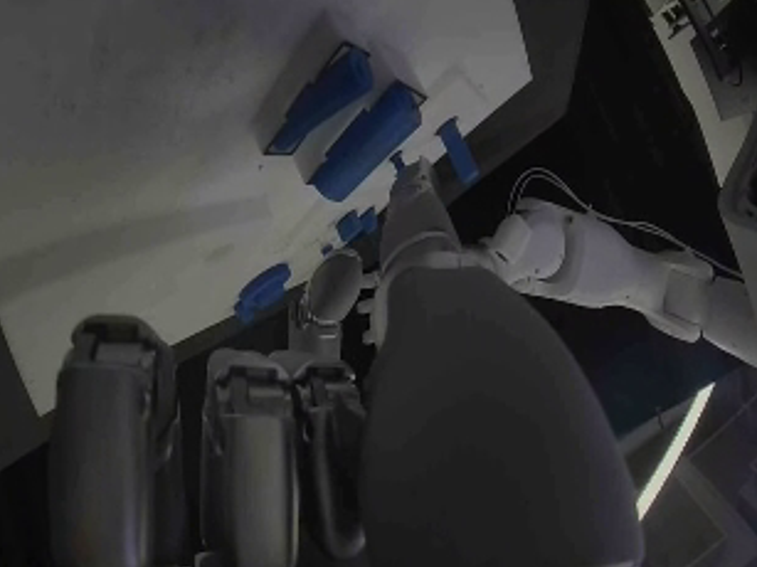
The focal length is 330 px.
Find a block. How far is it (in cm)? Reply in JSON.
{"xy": [373, 136], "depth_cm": 15.8}
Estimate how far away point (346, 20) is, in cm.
11.8
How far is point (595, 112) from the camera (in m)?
1.035
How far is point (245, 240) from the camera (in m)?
0.213
